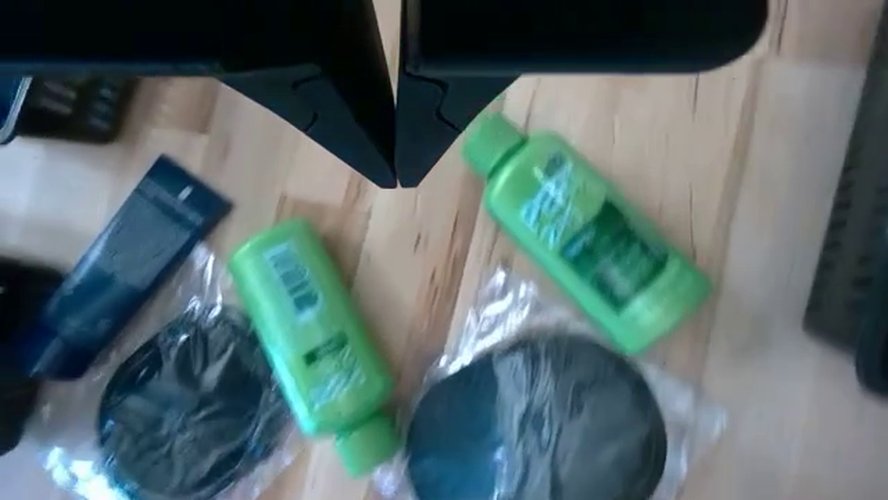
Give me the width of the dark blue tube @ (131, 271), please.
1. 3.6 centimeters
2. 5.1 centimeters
1
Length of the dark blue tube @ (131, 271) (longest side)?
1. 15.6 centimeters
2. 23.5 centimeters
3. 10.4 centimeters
3
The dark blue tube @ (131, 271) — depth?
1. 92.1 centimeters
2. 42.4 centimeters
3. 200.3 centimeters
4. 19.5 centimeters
4
